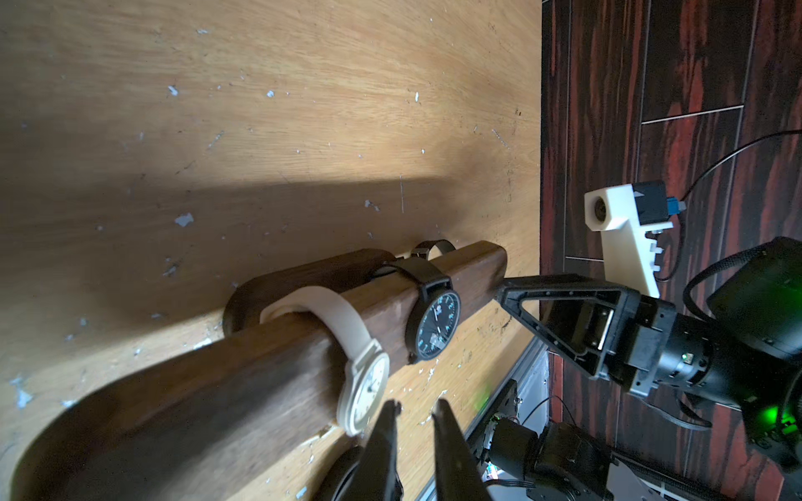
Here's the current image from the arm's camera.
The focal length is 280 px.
What's the distance to the cream watch at (x=364, y=390) from the camera position? No need to be exact. It's about 116 millimetres away.
Could you work out how far sideways the hand has to go to line up with the black-dial watch at (x=433, y=326)? No need to be exact. Looks like 12 millimetres to the right.
Robot, how far forward along the tool axis is the black-dial watch at (x=433, y=326) from your fingertips? No need to be exact. Still 56 millimetres.
Does the hand's line of travel pass the cream watch at (x=364, y=390) at a distance of 50 millimetres or less? Yes or no? yes
